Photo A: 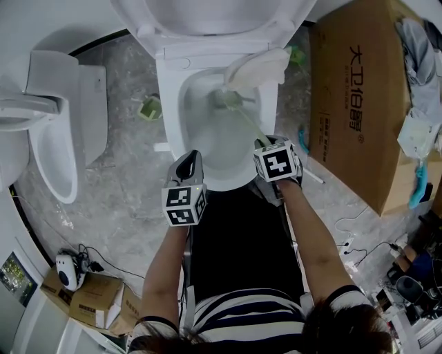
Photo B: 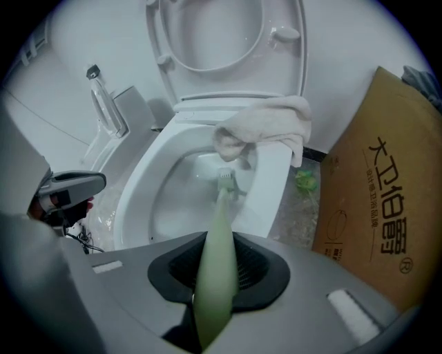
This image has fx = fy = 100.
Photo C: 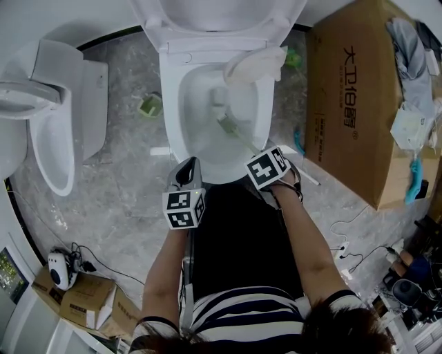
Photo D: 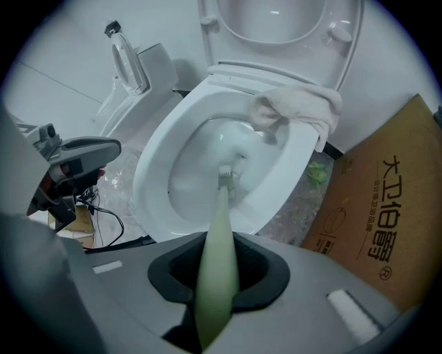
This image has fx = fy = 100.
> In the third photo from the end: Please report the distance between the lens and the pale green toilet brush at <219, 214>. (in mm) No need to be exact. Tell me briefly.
Close to 111 millimetres.
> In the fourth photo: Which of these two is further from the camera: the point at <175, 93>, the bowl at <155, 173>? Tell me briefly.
Probably the point at <175, 93>.
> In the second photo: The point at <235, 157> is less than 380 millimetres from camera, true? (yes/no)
yes
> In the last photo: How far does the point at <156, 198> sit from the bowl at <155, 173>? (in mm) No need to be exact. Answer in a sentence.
The distance is about 60 millimetres.
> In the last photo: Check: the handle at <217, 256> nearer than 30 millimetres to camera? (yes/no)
no
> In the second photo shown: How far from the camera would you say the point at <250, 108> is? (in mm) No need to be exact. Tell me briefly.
Close to 177 millimetres.
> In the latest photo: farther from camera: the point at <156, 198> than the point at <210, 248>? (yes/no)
yes
